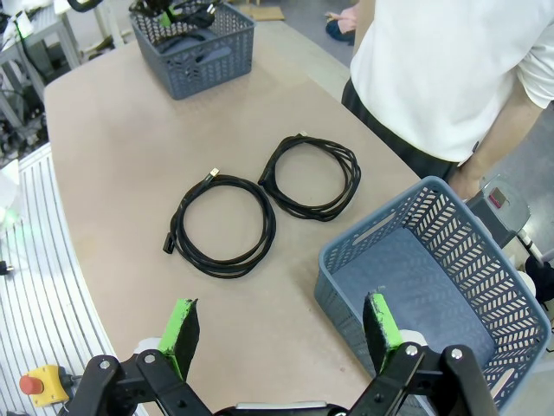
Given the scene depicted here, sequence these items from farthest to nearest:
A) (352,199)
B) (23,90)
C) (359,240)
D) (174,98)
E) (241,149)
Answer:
(23,90)
(174,98)
(241,149)
(352,199)
(359,240)

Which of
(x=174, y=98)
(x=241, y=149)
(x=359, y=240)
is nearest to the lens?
(x=359, y=240)

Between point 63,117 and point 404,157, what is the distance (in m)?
0.802

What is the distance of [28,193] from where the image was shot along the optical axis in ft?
2.212

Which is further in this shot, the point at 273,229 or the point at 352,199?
the point at 352,199

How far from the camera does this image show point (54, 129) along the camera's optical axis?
1.948 feet

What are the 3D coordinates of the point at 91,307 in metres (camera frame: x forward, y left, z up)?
(0.544, 0.380, -0.186)

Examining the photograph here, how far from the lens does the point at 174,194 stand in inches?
20.29

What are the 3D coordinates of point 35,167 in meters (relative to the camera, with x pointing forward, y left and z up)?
(0.719, 0.707, 0.142)

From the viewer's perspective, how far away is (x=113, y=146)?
566 mm

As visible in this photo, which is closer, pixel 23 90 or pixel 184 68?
pixel 184 68

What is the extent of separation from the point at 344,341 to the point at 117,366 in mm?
380

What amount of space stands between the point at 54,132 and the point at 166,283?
0.489 metres

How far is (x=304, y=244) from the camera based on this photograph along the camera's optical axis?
1.577ft

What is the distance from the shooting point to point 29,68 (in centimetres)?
142.2

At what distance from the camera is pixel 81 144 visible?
0.570 meters

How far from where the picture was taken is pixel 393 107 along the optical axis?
57.5 cm

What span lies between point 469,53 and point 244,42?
1.458 ft

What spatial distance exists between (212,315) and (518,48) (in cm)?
61.3

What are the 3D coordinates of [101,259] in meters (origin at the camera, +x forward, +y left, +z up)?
(0.453, 0.286, -0.071)

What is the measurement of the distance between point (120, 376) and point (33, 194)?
0.861m

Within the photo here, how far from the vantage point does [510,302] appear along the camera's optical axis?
1.145 feet

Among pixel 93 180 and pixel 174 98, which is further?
pixel 174 98
